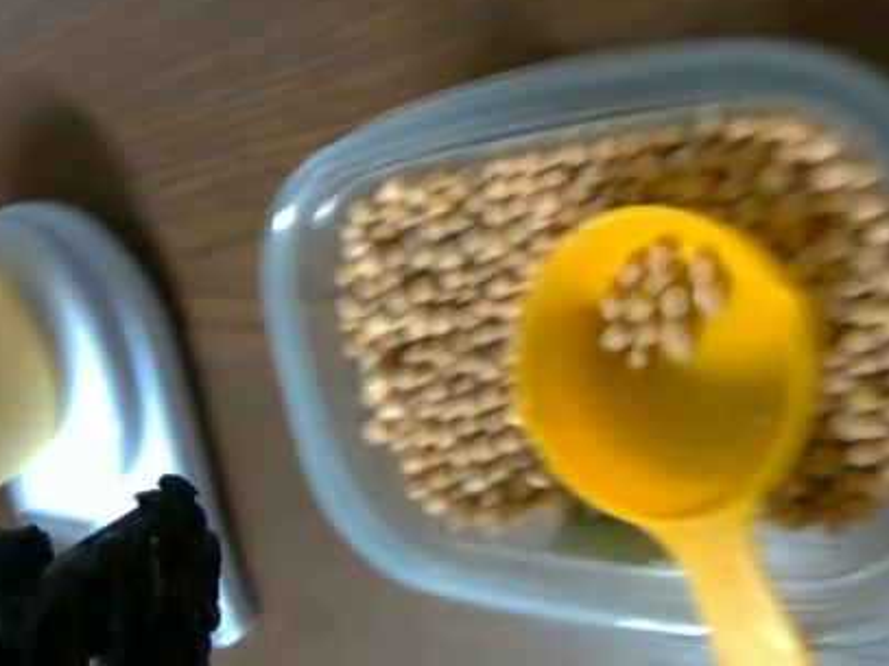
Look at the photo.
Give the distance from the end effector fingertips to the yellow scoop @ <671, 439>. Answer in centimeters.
About 7.0 centimeters
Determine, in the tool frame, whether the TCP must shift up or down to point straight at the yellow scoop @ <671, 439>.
Down
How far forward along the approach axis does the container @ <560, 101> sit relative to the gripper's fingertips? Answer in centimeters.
About 7.3 centimeters
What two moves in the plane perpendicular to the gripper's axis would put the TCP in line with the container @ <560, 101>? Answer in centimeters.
Right: 0.4 centimeters, up: 4.2 centimeters
